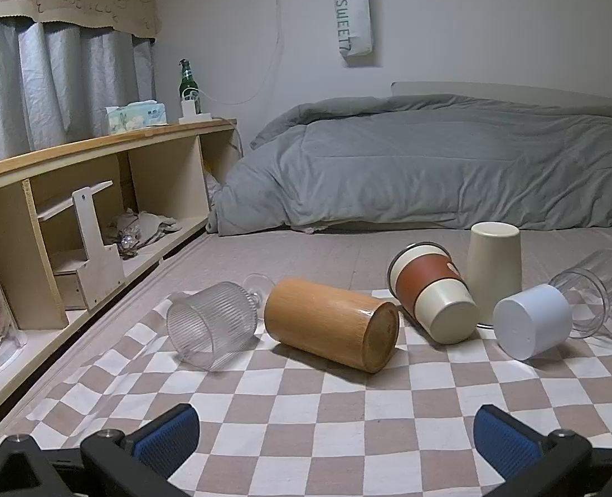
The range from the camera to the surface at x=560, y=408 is 1 ft.
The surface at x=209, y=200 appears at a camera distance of 4 ft.
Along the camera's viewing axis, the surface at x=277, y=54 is 5 ft out.
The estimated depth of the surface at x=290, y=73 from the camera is 5 ft.
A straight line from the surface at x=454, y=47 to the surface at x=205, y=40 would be 3 ft long.
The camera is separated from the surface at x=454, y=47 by 4 ft.
